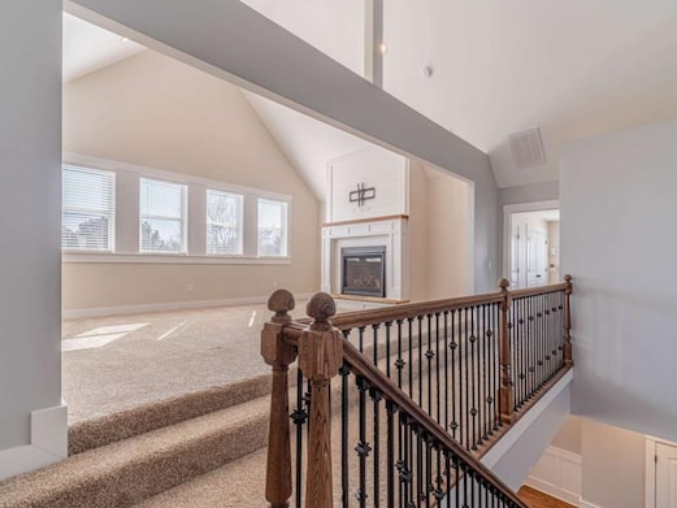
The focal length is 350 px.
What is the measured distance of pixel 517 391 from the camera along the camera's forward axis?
279cm

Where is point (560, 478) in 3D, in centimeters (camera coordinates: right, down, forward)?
(365, 368, 542)

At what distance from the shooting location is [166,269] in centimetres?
552

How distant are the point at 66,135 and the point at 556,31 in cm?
589

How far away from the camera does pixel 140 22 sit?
1.86m

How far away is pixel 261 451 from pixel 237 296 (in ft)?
15.2

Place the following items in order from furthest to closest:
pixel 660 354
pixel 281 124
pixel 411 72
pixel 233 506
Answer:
pixel 281 124 → pixel 411 72 → pixel 660 354 → pixel 233 506

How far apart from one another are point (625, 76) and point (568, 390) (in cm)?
359

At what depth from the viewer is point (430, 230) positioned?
6.13 meters

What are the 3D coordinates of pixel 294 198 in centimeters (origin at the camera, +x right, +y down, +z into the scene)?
(-90, -116, 732)

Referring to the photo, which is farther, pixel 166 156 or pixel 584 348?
pixel 166 156

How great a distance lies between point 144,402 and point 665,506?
5827mm

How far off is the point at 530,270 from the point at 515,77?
12.4ft

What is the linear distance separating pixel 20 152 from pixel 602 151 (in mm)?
4791

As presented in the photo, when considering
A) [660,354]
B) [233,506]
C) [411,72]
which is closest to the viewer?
[233,506]

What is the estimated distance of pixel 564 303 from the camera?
3.83m

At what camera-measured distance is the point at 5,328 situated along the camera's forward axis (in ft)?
4.62

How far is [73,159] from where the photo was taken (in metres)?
4.62

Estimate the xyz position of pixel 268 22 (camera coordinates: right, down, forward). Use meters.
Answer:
(-0.47, -1.56, 2.41)

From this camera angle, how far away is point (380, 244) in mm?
6088

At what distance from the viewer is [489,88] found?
14.8 ft

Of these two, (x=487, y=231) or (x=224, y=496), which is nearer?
(x=224, y=496)

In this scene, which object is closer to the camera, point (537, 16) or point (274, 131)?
point (537, 16)
